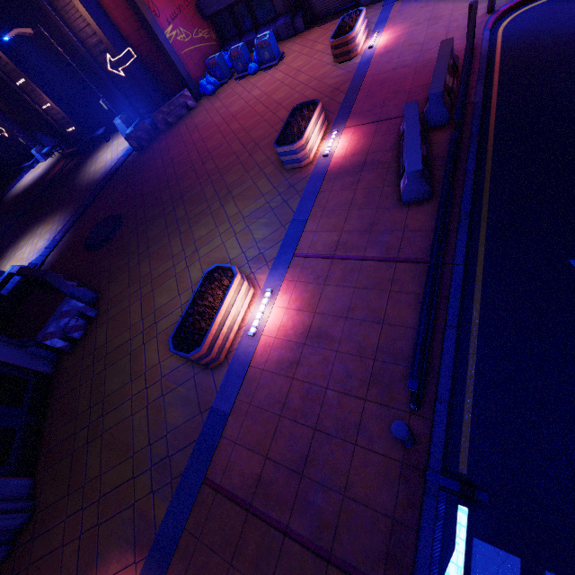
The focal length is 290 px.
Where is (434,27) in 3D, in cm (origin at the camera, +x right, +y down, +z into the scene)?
(514, -910, 1005)

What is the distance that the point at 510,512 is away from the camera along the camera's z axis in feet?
11.9

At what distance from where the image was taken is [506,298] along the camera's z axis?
489cm

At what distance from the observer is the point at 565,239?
5.00 meters

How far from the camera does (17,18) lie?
1578 cm

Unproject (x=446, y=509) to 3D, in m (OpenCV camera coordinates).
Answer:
(2.06, 2.88, 3.73)

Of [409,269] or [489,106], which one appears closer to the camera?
[409,269]

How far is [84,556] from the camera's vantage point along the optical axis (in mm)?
5383

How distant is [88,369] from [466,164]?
1104cm

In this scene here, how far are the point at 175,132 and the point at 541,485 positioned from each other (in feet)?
60.2

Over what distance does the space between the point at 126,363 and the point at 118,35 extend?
16889 mm

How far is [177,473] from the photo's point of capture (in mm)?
5480

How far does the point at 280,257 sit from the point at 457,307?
159 inches

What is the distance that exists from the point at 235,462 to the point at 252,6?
21.2m

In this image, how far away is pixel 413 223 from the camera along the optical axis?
6215 mm

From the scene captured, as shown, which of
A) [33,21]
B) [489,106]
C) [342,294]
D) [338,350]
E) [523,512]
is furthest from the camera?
[33,21]

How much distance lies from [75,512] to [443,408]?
24.6 feet

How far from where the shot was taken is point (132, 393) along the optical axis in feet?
22.9

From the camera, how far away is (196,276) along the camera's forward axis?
832 cm

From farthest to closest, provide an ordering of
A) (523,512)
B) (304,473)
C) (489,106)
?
(489,106) → (304,473) → (523,512)

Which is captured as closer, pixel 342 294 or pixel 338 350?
pixel 338 350

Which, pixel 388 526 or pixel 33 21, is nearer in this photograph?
pixel 388 526

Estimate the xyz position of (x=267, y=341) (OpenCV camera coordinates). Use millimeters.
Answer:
(-435, 1168, 6180)
